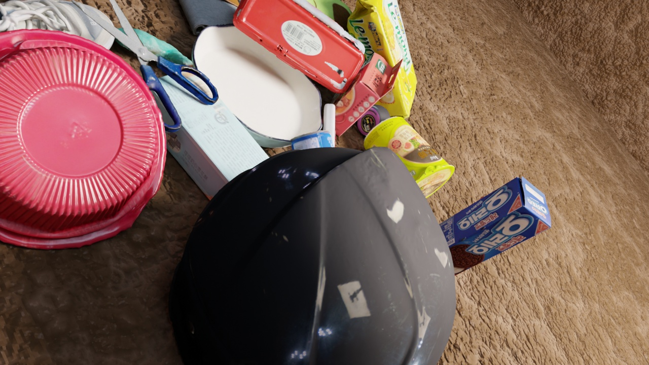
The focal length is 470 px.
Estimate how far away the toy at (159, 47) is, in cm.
57.4
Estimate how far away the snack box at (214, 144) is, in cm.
54.5
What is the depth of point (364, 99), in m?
0.732
